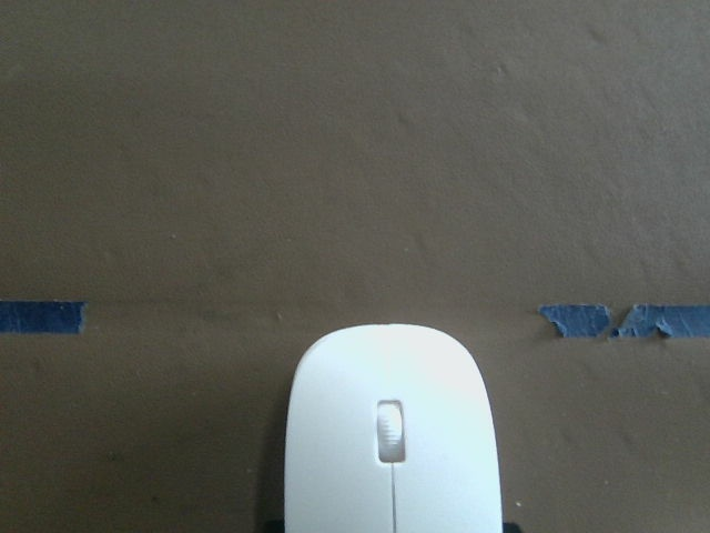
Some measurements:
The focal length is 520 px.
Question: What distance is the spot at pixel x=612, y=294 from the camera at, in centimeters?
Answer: Its depth is about 16.3 cm.

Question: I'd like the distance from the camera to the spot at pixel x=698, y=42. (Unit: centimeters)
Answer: Around 16.5 cm.

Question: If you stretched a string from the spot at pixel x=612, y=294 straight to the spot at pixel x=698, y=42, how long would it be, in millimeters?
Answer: ~86 mm

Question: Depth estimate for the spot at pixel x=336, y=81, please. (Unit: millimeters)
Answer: Roughly 164 mm.

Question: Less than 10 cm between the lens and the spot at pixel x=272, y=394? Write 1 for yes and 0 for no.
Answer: 0

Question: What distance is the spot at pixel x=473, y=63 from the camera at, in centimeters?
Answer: It's about 16.5 cm away.

